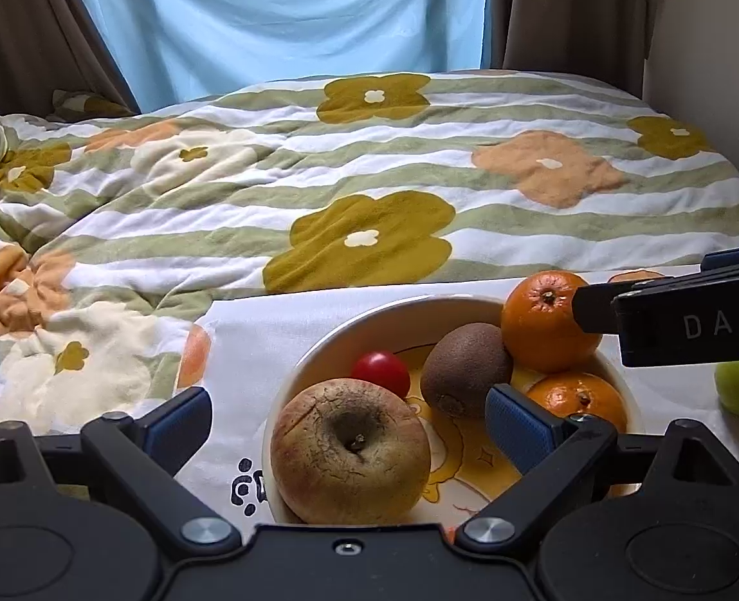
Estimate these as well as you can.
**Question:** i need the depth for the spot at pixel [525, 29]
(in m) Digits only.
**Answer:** 1.209

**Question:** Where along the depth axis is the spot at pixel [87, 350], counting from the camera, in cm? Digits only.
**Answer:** 56.8

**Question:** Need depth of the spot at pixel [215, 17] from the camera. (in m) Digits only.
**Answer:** 1.232

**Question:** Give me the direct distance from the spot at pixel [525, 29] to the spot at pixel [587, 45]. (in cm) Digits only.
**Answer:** 22.5

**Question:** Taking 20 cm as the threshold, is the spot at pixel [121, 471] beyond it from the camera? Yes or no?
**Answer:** No

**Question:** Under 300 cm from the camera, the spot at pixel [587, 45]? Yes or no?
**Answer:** Yes

